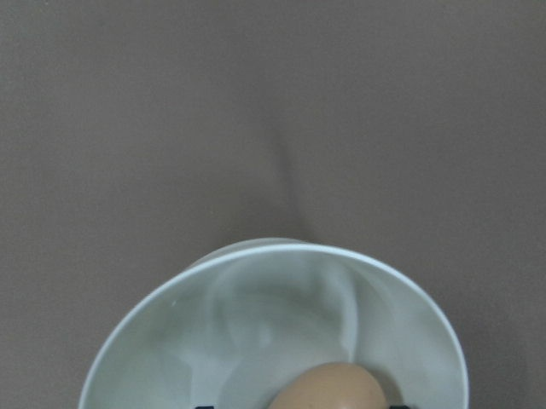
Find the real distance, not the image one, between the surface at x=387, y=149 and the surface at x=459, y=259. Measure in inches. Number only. 2.2
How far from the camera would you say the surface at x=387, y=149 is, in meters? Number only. 0.168
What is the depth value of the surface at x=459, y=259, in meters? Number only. 0.171
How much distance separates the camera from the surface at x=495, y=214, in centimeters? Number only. 16.9
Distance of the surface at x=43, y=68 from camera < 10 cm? Nope
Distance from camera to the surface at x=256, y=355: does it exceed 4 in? Yep
